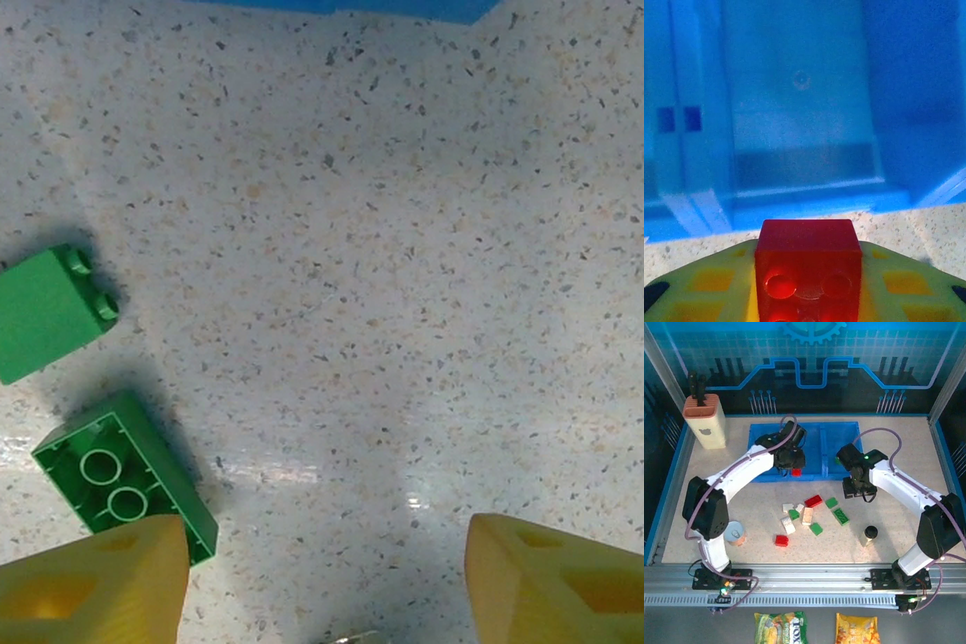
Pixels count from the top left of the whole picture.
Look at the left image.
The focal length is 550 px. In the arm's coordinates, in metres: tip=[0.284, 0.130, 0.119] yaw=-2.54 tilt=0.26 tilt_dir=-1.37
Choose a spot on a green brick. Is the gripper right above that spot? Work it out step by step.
Green brick: pixel (124, 479)
Where the gripper would land: (294, 370)
Error right in the image ~ -0.059 m
Error up in the image ~ -0.031 m
Image right, in the arm's axes = (cos(yaw), sin(yaw)) = (cos(-2.54), sin(-2.54)) = (-0.824, -0.566)
Image up, in the arm's axes = (-sin(yaw), cos(yaw)) = (0.566, -0.824)
Move = error right * image right + error up * image up = -0.059 * (-0.824, -0.566) + (-0.031) * (0.566, -0.824) = (0.031, 0.059) m
New position = tip + move = (0.284, 0.130) + (0.031, 0.059) = (0.315, 0.189) m
Distance to move = sqrt(0.031**2 + 0.059**2) = 0.067 m
Lined up (within 0.02 m)? 0.067 >= 0.02, so no
